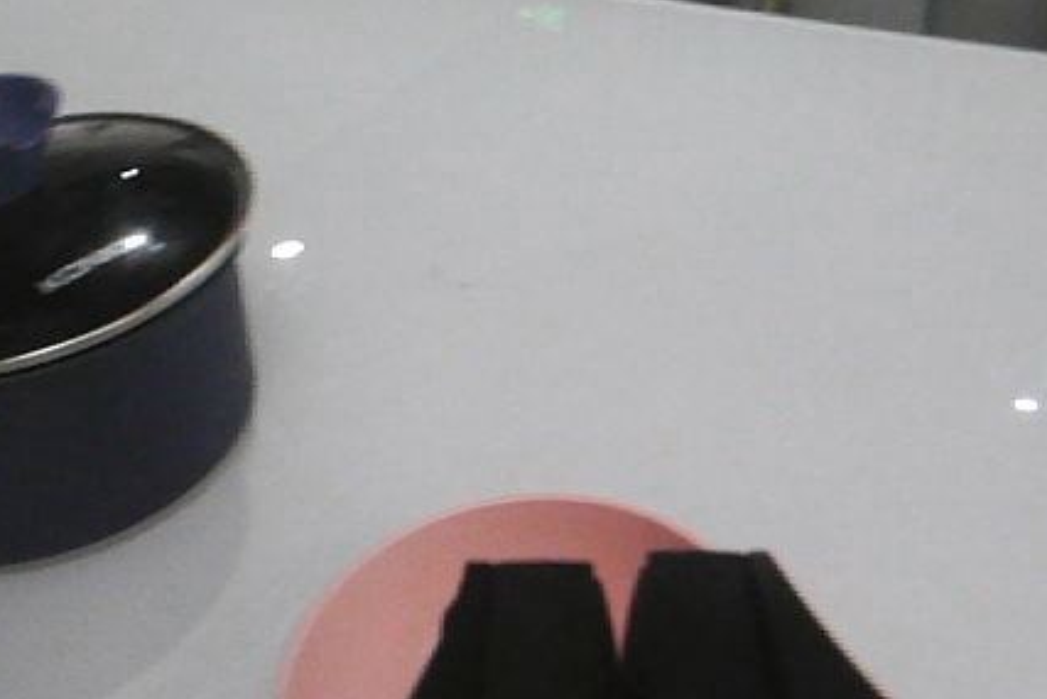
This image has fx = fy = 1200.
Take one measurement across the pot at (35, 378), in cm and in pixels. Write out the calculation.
Actual size ≈ 17.1 cm
Opposite edges: (33, 79), (33, 557)
Size in the image = 557 - 79 = 478 px
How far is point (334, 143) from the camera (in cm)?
71.2
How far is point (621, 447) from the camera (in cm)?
48.8
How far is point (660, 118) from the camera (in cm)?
74.1
